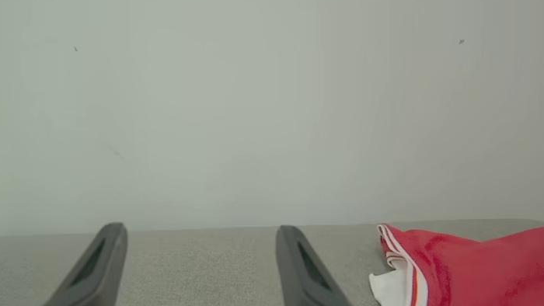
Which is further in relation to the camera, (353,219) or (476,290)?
(353,219)

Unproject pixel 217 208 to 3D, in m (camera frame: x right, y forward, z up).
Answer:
(-0.093, 0.651, -0.096)

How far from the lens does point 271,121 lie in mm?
613

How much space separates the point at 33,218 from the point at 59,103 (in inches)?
9.07

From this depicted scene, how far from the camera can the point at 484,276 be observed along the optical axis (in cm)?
31.0

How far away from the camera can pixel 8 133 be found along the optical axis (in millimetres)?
600

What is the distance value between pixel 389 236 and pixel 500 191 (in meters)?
0.365

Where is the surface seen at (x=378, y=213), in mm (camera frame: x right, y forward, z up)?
(173, 662, -102)

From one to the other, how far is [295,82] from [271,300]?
0.362 m

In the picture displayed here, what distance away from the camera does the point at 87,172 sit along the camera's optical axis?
2.044 ft

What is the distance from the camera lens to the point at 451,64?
1.973 feet

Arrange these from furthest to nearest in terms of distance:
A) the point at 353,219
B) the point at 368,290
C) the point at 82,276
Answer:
the point at 353,219 > the point at 368,290 > the point at 82,276

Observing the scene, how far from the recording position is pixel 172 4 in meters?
0.561

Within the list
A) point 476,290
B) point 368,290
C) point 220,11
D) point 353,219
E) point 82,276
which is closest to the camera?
point 82,276

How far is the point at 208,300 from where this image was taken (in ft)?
1.039

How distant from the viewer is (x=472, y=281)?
30.6cm

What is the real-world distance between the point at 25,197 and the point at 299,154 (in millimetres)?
496

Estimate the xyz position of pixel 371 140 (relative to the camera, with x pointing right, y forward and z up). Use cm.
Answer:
(15.1, 62.9, 1.8)

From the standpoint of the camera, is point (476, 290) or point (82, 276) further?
point (476, 290)

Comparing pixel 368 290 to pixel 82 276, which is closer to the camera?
pixel 82 276

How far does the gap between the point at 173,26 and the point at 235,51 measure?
0.099 m

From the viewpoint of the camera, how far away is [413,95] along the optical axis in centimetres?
61.2

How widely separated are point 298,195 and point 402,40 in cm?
27.4
